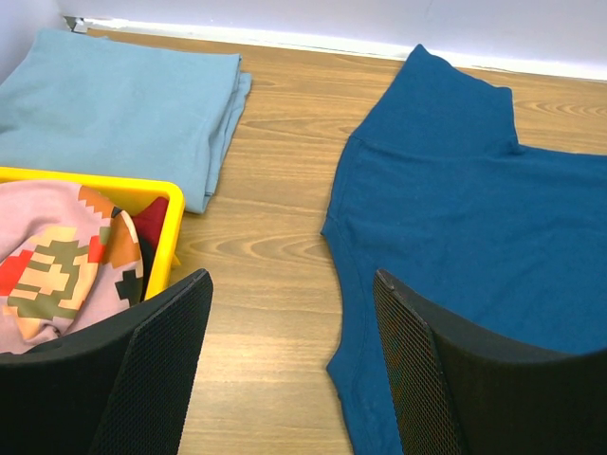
**Report the depth value at the surface at (557,167). Roughly is fine. Use a full sentence.**
The distance between the lens and the surface at (557,167) is 47 cm.

**Report the depth value at the surface at (17,221). Roughly is fine. Use a full sentence.**
The distance between the lens and the surface at (17,221) is 28 cm.

**Report the depth value at the surface at (461,405). Roughly is fine. Use a full sentence.**
The distance between the lens and the surface at (461,405) is 7 cm.

**Report the depth value at the surface at (59,188). Roughly is fine. Use a full sentence.**
The distance between the lens and the surface at (59,188) is 30 cm.

**Report the depth value at the surface at (545,324). Roughly is fine. Use a full sentence.**
The distance between the lens and the surface at (545,324) is 38 cm.

